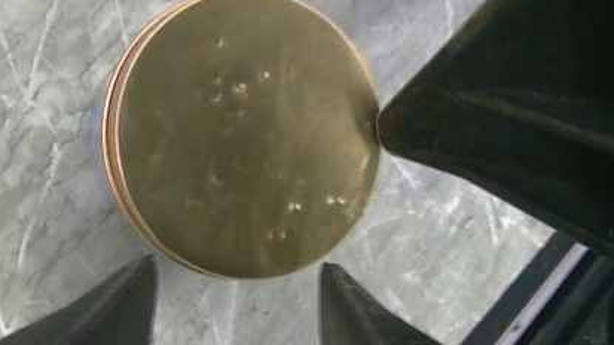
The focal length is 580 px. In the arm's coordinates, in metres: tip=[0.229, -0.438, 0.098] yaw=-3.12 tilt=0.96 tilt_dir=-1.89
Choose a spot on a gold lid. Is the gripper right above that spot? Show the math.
Gold lid: at (241, 143)
Spot straight below the gripper: (216, 269)
Error right in the picture ~ 0.006 m
Error up in the picture ~ 0.035 m
Picture right, in the arm's axes = (cos(yaw), sin(yaw)) = (cos(-3.12), sin(-3.12)) = (-1.000, -0.022)
Picture up, in the arm's axes = (-sin(yaw), cos(yaw)) = (0.022, -1.000)
Move = error right * picture right + error up * picture up = 0.006 * (-1.000, -0.022) + 0.035 * (0.022, -1.000) = (-0.005, -0.035) m
Target = tip + move = (0.229, -0.438) + (-0.005, -0.035) = (0.224, -0.473) m
Distance to move = sqrt((-0.005)**2 + (-0.035)**2) = 0.035 m
Lined up (within 0.02 m)? 0.035 >= 0.02, so no
